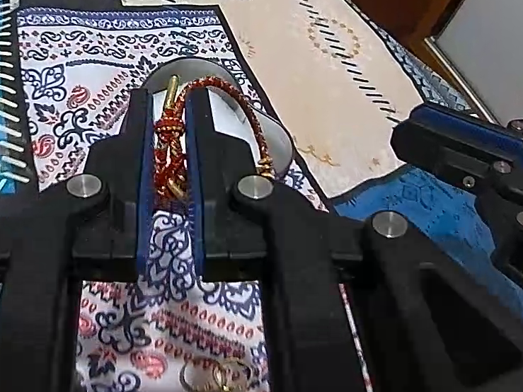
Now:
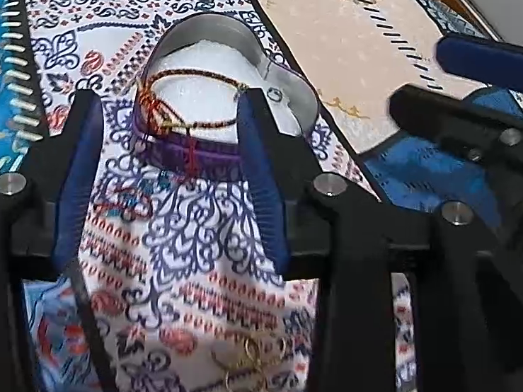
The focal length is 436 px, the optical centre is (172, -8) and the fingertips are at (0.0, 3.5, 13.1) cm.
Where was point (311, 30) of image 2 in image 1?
[289, 80]
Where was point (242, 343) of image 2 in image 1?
[210, 369]
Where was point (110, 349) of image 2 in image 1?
[81, 369]
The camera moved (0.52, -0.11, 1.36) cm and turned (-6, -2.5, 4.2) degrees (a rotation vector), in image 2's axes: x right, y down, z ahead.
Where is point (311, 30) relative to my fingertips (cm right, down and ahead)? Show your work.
In image 1: (289, 80)
Lens distortion: small
Without the rotation = (289, 80) rotated by (6, 2.5, -4.2) degrees = (312, 25)
Shift in y = 25 − 30 = -5 px, too small to triangulate
Estimated depth ≈ 31.7 cm
Right of the camera ≈ 10.6 cm
Down from the camera ≈ 2.9 cm
Offset = (right, down, depth) − fingertips = (10.6, 2.9, 31.7) − (0.0, 3.5, 13.1) = (10.6, -0.6, 18.6) cm
Would closing now pinch that exact spot? no
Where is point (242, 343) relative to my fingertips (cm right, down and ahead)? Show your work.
In image 1: (210, 369)
Lens distortion: too large to triangulate
Estimated depth ≈ 14.8 cm
Right of the camera ≈ 3.2 cm
Down from the camera ≈ 15.9 cm
Offset = (right, down, depth) − fingertips = (3.2, 15.9, 14.8) − (0.0, 3.5, 13.1) = (3.2, 12.4, 1.7) cm
Would closing now pinch that exact spot? no
